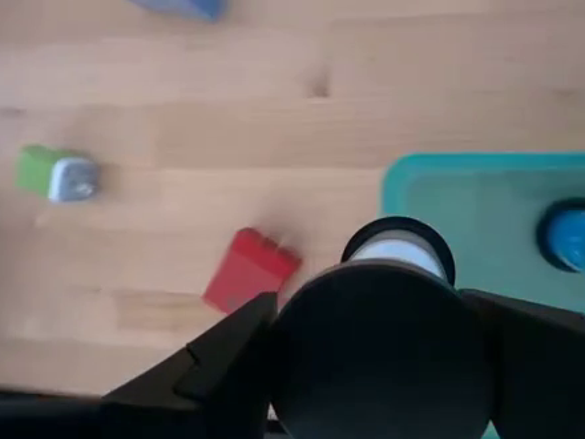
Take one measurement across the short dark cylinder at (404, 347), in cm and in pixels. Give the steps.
Physical size ~ 4.6 cm
Endpoints: (272, 407), (478, 315)
Size in pixels = sqrt((478 - 272)**2 + (407 - 315)**2) = 226 px
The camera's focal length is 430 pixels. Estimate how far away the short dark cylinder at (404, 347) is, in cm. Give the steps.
Depth = focal length * physical size / size in pixels = 430 * 4.6 / 226 = 8.8 cm
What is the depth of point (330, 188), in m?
0.296
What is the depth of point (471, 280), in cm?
28.8
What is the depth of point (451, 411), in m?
0.084
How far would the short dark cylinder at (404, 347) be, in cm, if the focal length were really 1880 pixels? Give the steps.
Depth = focal length * physical size / size in pixels = 1880 * 4.6 / 226 = 38.3 cm
